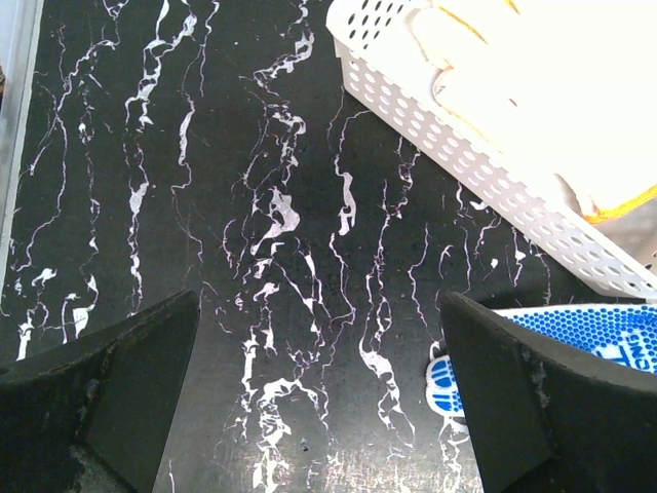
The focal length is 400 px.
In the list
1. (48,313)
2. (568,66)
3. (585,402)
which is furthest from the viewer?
(48,313)

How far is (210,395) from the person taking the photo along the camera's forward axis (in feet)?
1.045

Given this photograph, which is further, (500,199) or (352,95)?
(352,95)

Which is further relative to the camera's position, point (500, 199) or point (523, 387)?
point (500, 199)

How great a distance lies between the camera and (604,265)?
0.839ft

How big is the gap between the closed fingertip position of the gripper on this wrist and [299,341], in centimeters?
17.9

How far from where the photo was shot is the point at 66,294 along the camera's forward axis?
1.100 ft

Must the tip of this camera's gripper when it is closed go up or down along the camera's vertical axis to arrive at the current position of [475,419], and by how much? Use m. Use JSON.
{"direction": "down", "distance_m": 0.031}

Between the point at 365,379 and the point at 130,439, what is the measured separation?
235 mm

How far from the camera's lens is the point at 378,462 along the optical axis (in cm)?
30.6

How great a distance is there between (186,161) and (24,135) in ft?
0.508

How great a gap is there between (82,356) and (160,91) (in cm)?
32.6

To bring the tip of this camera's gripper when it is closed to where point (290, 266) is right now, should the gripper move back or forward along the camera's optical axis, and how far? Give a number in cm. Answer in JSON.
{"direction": "forward", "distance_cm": 17.8}

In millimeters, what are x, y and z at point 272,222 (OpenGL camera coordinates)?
(-40, 23, -332)

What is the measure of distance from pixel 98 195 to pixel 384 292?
25.7 centimetres

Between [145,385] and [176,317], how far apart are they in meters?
0.026

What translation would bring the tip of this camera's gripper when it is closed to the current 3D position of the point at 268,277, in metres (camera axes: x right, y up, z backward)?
(-0.042, -0.004, -0.178)

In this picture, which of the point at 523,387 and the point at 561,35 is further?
the point at 561,35

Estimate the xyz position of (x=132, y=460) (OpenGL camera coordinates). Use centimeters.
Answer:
(-4.7, -5.3, -10.0)

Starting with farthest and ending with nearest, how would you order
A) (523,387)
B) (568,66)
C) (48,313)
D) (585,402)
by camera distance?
1. (48,313)
2. (568,66)
3. (523,387)
4. (585,402)

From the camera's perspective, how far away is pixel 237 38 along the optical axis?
354mm

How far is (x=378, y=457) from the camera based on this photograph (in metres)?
0.306

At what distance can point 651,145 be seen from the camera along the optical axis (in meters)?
0.274

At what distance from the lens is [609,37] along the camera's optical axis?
0.931 feet

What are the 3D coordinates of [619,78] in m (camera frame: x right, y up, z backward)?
(0.210, 0.121, -0.280)

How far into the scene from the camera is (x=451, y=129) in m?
0.252

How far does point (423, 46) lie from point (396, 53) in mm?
22
